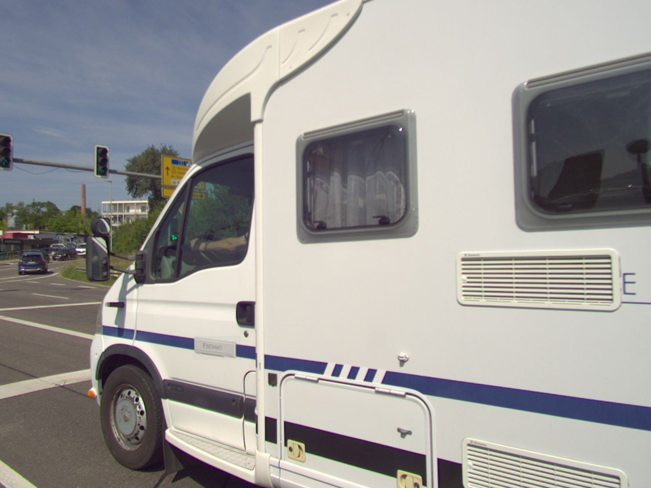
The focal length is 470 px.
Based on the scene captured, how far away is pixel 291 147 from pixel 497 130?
0.81m

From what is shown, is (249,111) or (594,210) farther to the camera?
(249,111)

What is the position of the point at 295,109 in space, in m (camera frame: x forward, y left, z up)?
(2.06, 0.14, 0.57)

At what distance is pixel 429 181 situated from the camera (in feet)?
5.91

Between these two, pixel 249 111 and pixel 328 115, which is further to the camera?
pixel 249 111

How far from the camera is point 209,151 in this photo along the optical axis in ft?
9.40

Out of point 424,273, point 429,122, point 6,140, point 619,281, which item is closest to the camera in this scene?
point 619,281

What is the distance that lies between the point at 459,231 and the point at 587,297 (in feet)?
1.43

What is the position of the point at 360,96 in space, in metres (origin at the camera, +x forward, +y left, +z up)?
(1.92, -0.14, 0.58)

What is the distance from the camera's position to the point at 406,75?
1.84m

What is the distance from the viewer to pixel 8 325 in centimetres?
924

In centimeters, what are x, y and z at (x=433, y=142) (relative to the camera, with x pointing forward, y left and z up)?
(181, -40, 37)

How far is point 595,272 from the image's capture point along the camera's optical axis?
1584mm

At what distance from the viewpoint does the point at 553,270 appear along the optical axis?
1636 mm

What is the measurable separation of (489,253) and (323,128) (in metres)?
0.80

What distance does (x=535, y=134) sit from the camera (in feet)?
5.37

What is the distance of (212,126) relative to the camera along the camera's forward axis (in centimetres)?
266

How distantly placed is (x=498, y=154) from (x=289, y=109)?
2.92 feet

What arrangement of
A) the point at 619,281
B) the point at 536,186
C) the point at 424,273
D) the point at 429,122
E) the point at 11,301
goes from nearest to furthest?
the point at 619,281
the point at 536,186
the point at 424,273
the point at 429,122
the point at 11,301

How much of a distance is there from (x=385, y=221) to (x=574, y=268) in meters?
0.64

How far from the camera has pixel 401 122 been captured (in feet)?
5.94

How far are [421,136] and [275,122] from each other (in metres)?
1.01

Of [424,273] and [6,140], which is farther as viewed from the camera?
[6,140]
